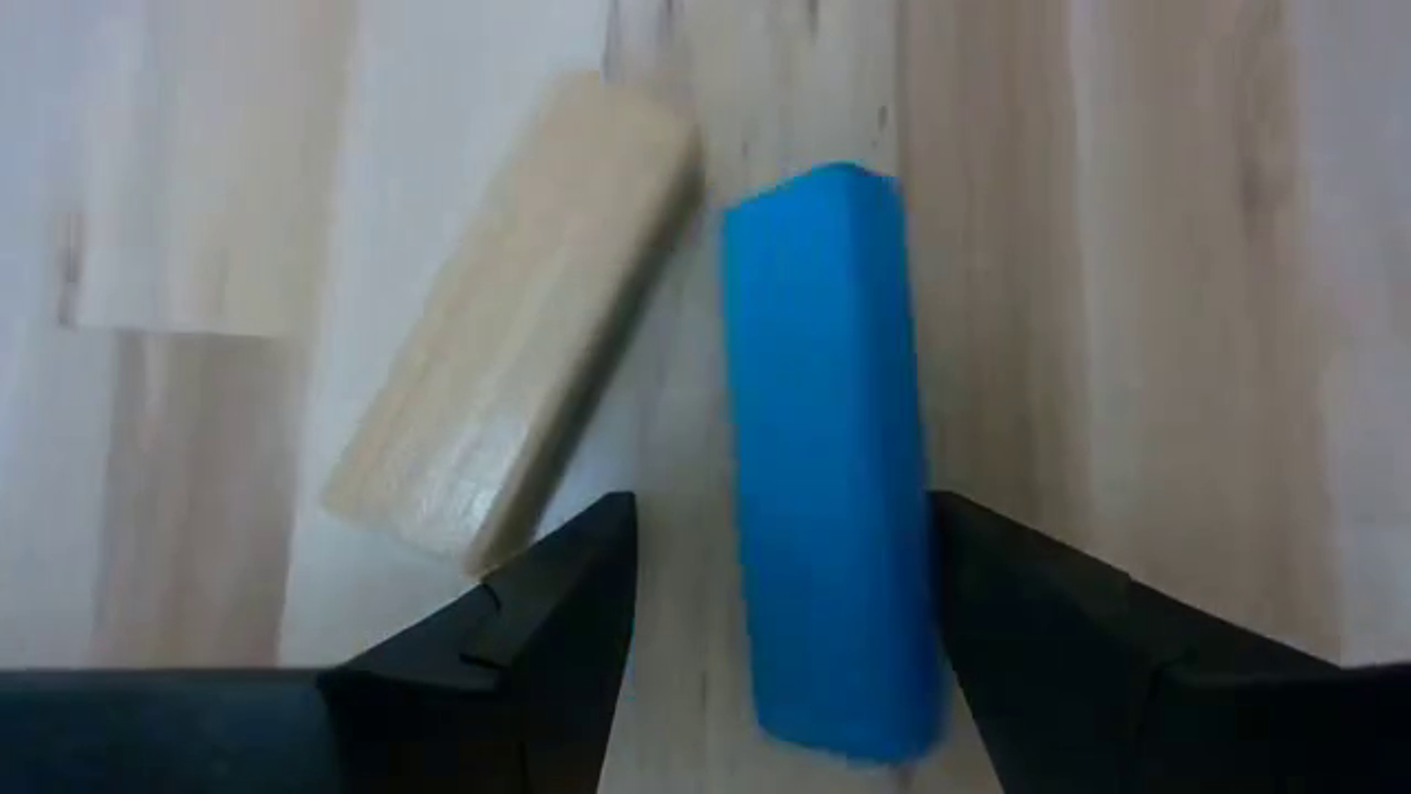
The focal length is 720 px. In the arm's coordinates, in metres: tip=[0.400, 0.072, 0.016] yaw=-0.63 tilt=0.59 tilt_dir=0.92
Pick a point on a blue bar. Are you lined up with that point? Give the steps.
Blue bar: pixel (823, 451)
Going straight down, the gripper lands at: (778, 528)
Error right in the picture ≈ 0.004 m
Error up in the picture ≈ 0.009 m
Picture right, in the arm's axes = (cos(yaw), sin(yaw)) = (cos(-0.63), sin(-0.63)) = (0.808, -0.589)
Picture up, in the arm's axes = (-sin(yaw), cos(yaw)) = (0.589, 0.808)
Move = error right × picture right + error up × picture up = 0.004 × (0.808, -0.589) + 0.009 × (0.589, 0.808) = (0.009, 0.005) m
Target = tip + move = (0.400, 0.072) + (0.009, 0.005) = (0.409, 0.077) m
Distance to move = √(0.009² + 0.005²) = 0.010 m
Lined up (within 0.02 m)? 0.010 < 0.02, so yes
